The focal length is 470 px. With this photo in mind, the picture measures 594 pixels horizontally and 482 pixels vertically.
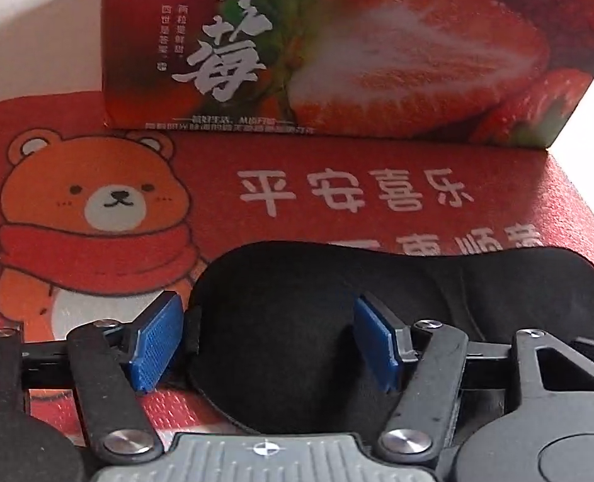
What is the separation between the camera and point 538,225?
259mm

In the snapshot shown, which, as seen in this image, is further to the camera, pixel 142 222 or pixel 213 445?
pixel 142 222

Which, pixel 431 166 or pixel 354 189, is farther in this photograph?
pixel 431 166

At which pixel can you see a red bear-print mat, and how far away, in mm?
(276, 200), 220 mm

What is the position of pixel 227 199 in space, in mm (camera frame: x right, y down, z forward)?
(-32, -19, 213)

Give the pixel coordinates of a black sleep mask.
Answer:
[395, 302]

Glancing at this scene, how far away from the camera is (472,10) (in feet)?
0.662

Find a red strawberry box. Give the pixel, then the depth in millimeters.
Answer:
(339, 17), 194 millimeters

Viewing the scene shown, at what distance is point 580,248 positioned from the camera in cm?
25.6

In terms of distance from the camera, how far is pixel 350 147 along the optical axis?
0.843 ft

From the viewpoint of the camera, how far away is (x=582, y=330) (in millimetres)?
188

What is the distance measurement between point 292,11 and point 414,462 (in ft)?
0.600

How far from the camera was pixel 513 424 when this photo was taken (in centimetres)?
6.5

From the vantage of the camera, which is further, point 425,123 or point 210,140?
point 425,123

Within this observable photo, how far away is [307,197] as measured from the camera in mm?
227

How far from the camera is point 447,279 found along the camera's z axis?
19.9cm

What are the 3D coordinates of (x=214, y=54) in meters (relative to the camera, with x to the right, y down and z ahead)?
(-0.037, -0.083, 0.197)

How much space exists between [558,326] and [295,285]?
0.405 ft

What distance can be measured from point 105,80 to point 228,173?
0.074 metres

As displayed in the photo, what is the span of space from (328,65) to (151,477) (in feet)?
0.657
